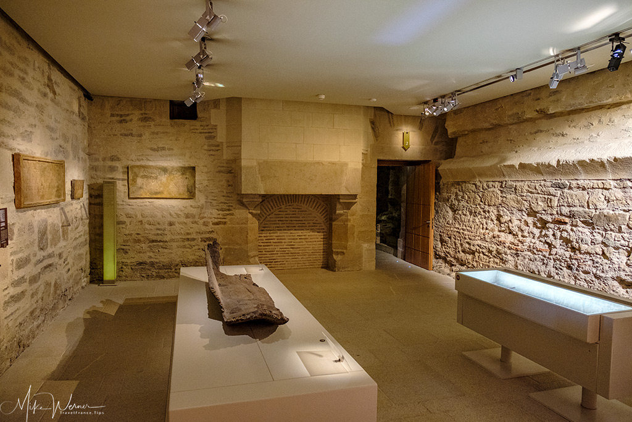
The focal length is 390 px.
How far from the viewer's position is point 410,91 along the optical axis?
5.66m

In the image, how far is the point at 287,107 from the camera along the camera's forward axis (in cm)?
638

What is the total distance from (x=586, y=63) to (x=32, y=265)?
6.11 meters

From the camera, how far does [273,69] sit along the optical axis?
468cm

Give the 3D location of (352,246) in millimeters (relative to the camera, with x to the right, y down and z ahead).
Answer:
(669, 641, 7125)

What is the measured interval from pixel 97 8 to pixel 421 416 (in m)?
3.91

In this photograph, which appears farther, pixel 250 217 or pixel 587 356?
pixel 250 217

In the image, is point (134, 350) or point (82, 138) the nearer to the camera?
point (134, 350)

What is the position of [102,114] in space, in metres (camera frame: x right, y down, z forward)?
(-3.31, -1.49, 6.07)

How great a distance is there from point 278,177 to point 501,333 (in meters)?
4.15

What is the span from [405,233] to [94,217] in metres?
5.74

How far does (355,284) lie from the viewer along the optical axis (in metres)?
6.21

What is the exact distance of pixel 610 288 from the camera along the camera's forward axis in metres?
4.33

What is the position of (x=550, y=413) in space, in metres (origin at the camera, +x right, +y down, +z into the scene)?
(1.63, 1.40, 2.71)

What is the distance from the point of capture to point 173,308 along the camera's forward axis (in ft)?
16.3

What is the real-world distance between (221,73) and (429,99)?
323 centimetres

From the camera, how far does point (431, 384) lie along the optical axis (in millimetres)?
3105

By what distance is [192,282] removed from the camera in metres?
3.75

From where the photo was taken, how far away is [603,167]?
14.3 ft

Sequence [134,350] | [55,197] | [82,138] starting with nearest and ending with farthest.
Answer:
1. [134,350]
2. [55,197]
3. [82,138]

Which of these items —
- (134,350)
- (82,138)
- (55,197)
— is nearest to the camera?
(134,350)

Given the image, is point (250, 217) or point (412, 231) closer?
point (250, 217)

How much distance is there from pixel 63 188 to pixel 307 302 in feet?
10.9
